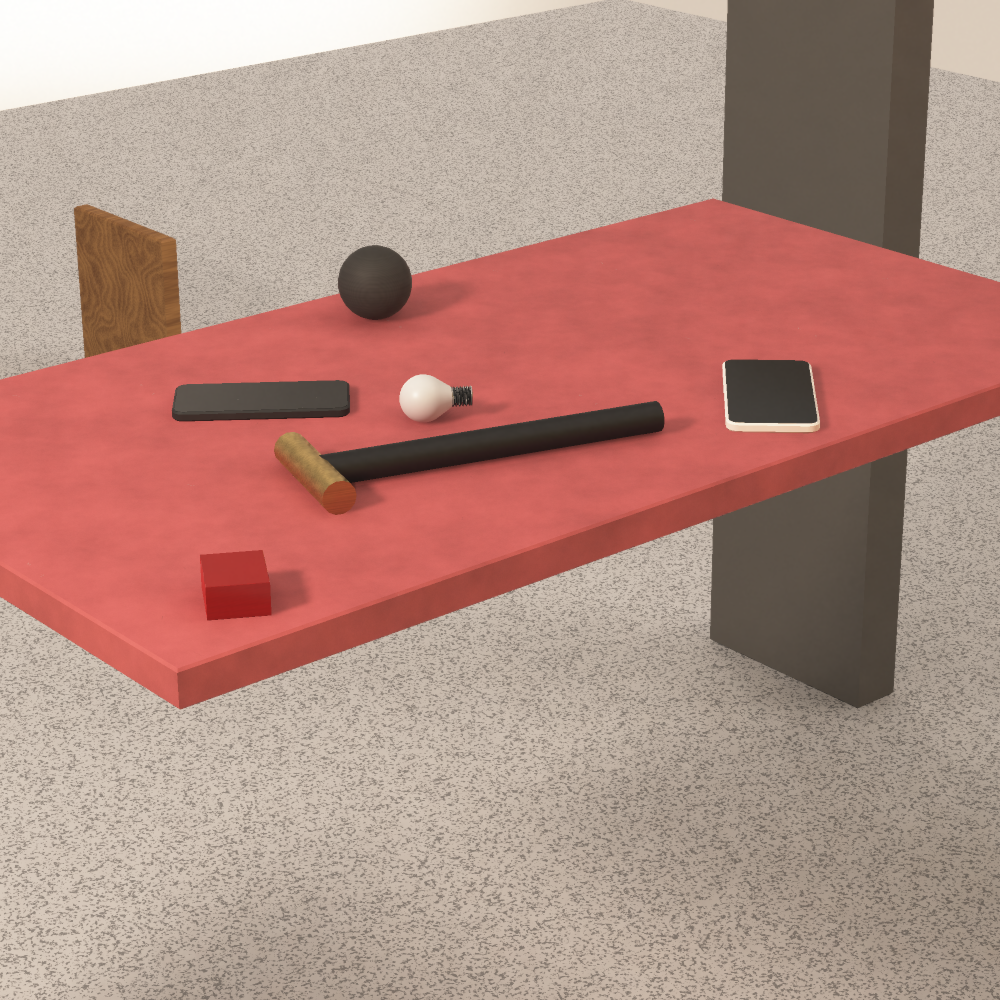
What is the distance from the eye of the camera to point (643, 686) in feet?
11.846

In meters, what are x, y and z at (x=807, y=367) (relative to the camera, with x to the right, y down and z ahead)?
(0.259, -0.112, 2.141)

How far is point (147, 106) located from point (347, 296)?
4.693 m

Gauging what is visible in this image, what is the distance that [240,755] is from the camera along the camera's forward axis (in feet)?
11.248

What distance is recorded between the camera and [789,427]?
79.50 inches

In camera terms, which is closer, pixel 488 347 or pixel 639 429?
pixel 639 429

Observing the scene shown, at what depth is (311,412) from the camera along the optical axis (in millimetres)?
2058

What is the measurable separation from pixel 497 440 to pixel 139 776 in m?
1.552

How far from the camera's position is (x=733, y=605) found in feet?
12.090

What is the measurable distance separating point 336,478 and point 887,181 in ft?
5.120

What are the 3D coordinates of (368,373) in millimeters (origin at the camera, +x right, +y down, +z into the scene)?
(-112, -108, 2159)

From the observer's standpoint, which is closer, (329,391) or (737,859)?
(329,391)

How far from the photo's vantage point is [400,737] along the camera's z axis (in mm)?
3473

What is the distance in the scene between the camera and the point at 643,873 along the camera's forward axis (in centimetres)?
313.9

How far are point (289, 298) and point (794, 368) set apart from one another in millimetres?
3214

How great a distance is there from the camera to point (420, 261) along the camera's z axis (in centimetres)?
549.7

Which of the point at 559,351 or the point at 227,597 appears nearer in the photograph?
the point at 227,597

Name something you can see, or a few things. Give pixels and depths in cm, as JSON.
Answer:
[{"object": "ball", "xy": [375, 282], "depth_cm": 225.1}, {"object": "bulb", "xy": [431, 398], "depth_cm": 202.8}]
